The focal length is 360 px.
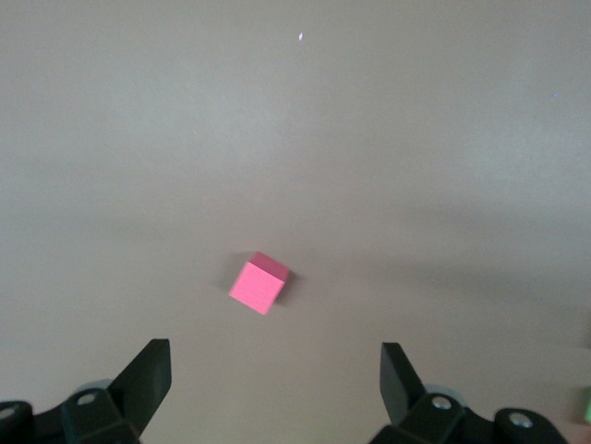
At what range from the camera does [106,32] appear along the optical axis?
529 mm

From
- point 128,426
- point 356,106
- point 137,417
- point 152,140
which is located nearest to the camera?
point 128,426

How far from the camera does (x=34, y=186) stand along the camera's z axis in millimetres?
586

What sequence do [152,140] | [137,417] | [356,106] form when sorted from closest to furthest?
[137,417] < [356,106] < [152,140]

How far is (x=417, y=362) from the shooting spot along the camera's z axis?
0.574 metres

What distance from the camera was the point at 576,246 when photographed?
51.7 cm

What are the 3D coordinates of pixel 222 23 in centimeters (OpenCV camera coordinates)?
(-11.0, -29.1, 51.1)

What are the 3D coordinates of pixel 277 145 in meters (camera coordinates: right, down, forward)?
(-0.031, -0.120, 0.535)

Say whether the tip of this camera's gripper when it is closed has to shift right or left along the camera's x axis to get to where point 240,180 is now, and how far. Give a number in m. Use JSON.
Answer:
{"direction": "left", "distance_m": 0.078}

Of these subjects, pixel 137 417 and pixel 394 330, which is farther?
pixel 394 330

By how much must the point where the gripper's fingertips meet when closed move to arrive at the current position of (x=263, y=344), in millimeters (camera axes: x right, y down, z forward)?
(-48, 135, 431)

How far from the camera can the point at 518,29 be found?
0.475 m

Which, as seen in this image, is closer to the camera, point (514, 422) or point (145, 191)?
point (514, 422)

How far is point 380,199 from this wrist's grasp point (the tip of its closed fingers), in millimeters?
406

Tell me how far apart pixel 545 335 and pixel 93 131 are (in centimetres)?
76.9

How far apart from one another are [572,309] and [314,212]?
0.414 m

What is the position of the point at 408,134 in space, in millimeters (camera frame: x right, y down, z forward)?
(158, -131, 513)

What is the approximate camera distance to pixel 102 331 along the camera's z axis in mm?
623

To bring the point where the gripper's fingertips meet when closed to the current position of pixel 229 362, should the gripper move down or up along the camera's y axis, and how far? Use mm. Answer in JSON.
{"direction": "down", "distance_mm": 170}

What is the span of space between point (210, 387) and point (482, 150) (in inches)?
22.86

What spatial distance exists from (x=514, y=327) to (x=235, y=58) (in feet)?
1.916

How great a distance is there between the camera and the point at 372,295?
56.1 cm

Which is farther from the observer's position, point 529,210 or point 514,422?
point 529,210

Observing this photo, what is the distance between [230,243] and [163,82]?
10.35 inches

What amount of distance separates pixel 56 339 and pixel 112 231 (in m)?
0.236

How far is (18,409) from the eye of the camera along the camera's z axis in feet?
0.321

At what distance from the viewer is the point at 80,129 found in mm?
560
